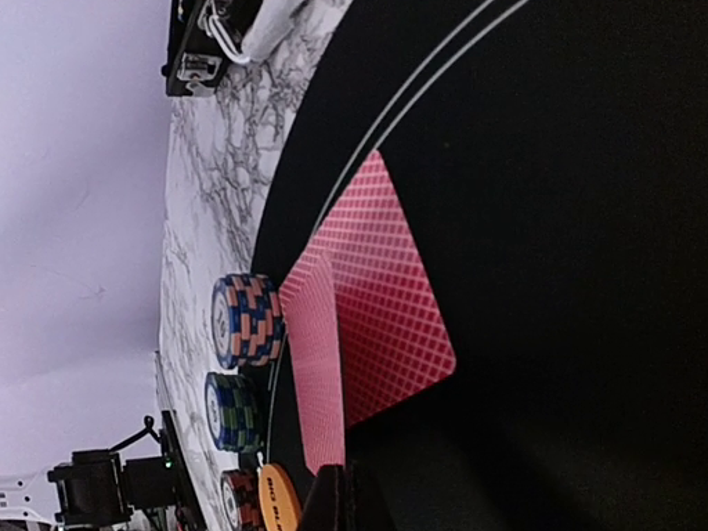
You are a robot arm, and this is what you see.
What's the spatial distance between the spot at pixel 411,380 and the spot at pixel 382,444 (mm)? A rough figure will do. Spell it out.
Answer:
Twenty-six millimetres
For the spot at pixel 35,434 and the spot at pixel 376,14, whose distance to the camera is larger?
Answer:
The spot at pixel 35,434
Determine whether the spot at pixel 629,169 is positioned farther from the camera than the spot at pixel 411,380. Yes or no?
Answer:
No
